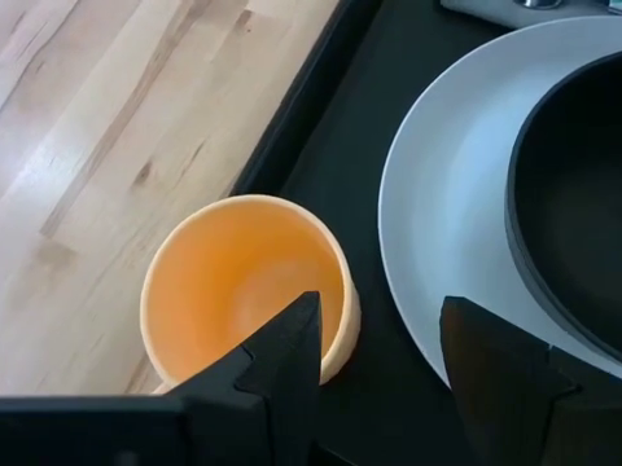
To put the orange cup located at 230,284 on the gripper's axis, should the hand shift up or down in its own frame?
down
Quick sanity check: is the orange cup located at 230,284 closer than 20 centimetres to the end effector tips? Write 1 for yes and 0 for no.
1
